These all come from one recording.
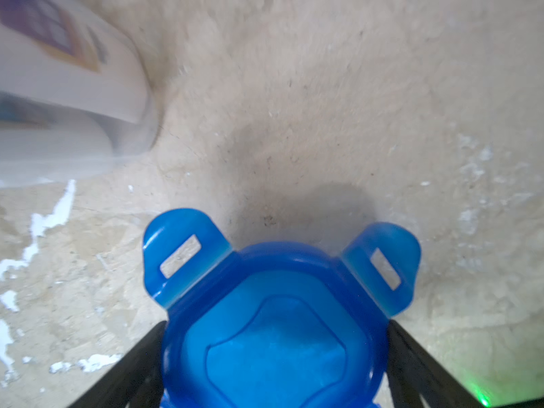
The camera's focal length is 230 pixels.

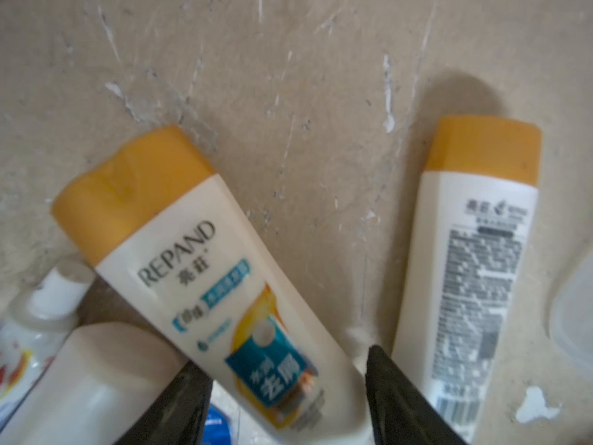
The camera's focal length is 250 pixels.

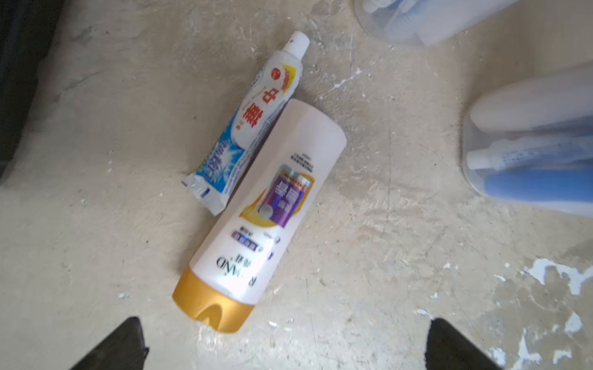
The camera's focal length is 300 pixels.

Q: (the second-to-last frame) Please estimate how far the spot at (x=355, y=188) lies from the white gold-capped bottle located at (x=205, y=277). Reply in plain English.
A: approx 6.3 cm
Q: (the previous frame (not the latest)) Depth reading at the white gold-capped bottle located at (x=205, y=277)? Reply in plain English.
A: About 6.9 cm from the camera.
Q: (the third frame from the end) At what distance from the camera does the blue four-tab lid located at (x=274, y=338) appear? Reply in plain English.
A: 8.0 cm or so.
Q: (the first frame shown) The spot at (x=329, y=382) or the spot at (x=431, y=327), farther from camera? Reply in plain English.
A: It's the spot at (x=431, y=327).
